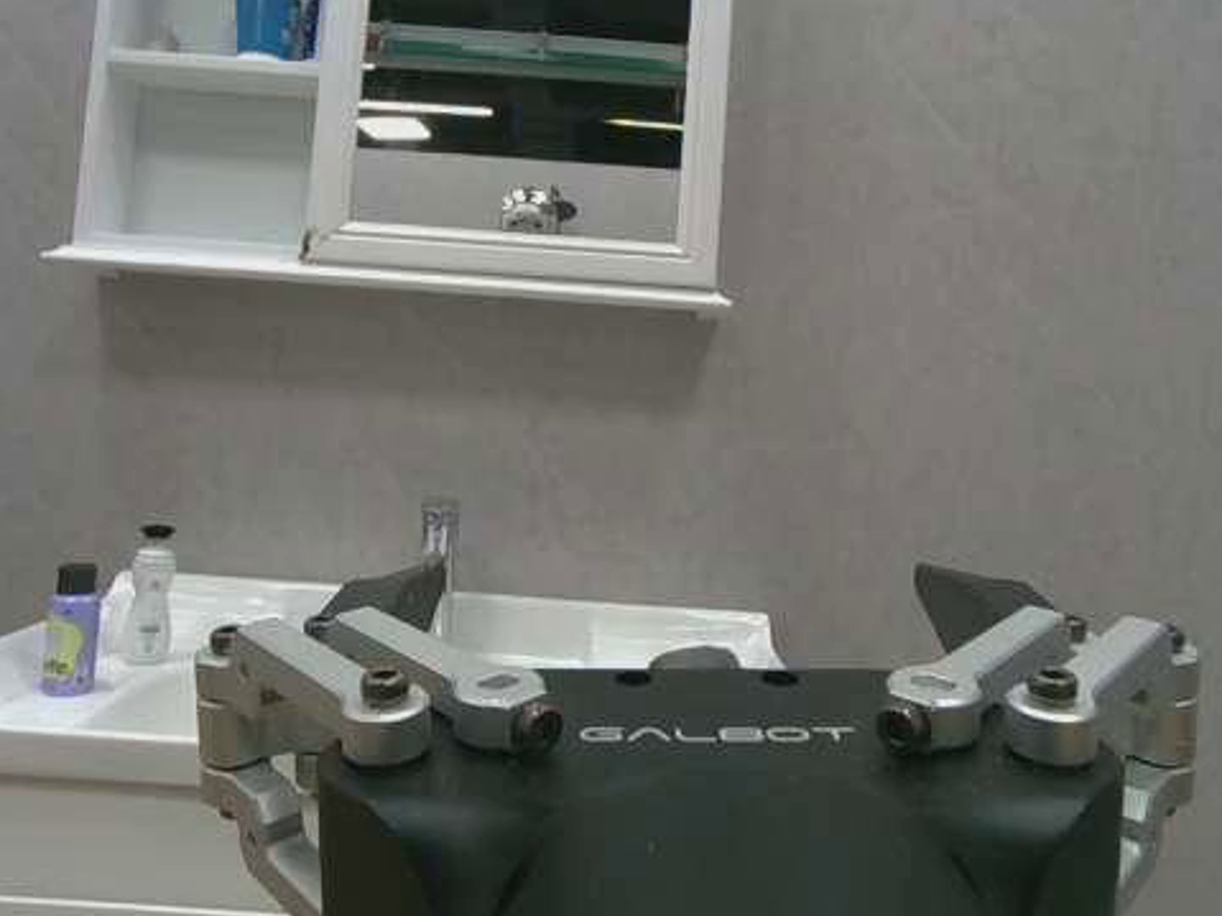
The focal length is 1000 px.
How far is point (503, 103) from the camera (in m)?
1.19
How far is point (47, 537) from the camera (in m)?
1.22
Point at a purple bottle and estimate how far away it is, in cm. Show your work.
Pixel: (75, 603)
Edge pixels: (66, 694), (79, 562)
Apparent span = √((79 - 66)² + (694 - 562)²) = 133 px
Physical span ≈ 12.3 cm
Distance = focal length × physical span / apparent span = 1000 × 12.3 / 133 = 92.5 cm
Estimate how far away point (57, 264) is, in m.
1.24
